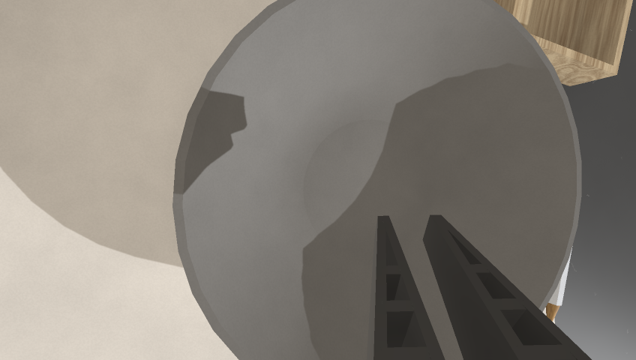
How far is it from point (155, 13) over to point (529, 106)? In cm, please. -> ~17.8cm.
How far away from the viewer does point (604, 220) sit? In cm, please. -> ~19.6cm.
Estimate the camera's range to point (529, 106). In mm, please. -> ~132mm.
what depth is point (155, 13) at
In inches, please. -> ~4.9in.
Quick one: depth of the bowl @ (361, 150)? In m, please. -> ~0.146m.
